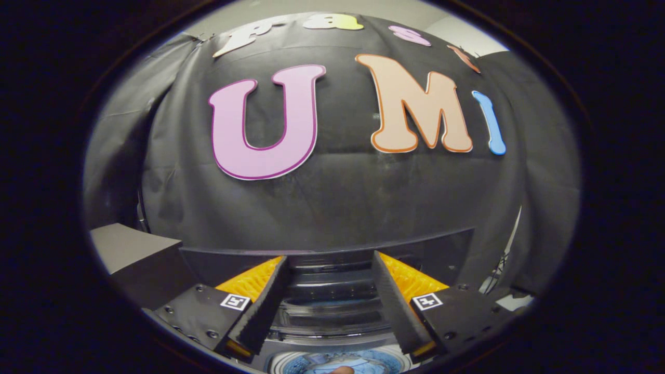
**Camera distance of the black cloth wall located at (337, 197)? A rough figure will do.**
about 352 mm

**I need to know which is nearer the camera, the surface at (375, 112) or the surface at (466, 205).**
the surface at (375, 112)

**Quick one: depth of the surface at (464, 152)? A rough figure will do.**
about 348 mm

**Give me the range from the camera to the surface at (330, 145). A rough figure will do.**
about 330 mm

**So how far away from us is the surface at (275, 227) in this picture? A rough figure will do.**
about 364 mm

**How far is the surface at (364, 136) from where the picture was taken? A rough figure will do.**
about 327 mm

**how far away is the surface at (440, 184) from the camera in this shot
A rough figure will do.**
about 358 mm

